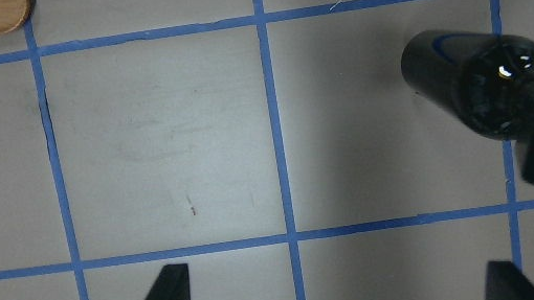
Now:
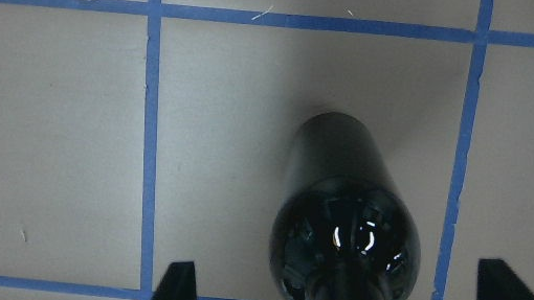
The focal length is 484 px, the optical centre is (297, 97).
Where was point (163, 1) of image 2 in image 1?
[265, 11]
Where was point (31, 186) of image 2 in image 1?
[192, 171]
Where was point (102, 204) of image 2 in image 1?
[246, 172]
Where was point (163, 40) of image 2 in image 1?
[270, 39]
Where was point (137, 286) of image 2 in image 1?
[285, 231]
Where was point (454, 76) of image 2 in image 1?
[481, 16]
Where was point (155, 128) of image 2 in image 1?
[276, 104]
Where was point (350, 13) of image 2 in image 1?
out of view
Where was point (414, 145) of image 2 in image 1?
hidden
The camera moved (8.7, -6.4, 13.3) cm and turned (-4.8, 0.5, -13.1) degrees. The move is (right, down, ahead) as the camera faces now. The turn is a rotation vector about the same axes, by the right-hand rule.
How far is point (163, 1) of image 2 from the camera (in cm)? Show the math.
Match in image 1: (265, 11)
Lens distortion: small
With the camera's turn undone = (265, 11) rotated by (4.8, -0.5, 13.1) degrees = (286, -37)
Disparity in x = 286 - 163 = 123 px
Pixels from centre = 286 - 297 = -11 px
Depth = (focal length * move right - pixels from centre * move ahead) / disparity = (484 * 8.7 - (-11) * 13.3) / 123 = (4210.8 - (-146.3)) / 123 = 4357.1 / 123 = 35.4 cm
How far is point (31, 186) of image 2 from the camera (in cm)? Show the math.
Match in image 1: (192, 171)
Lens distortion: small
With the camera's turn undone = (192, 171) rotated by (4.8, -0.5, 13.1) degrees = (179, 104)
Disparity in x = 179 - 31 = 148 px
Pixels from centre = 179 - 297 = -118 px
Depth = (focal length * move right - pixels from centre * move ahead) / disparity = (484 * 8.7 - (-118) * 13.3) / 148 = (4210.8 - (-1569.4)) / 148 = 5780.2 / 148 = 39.1 cm
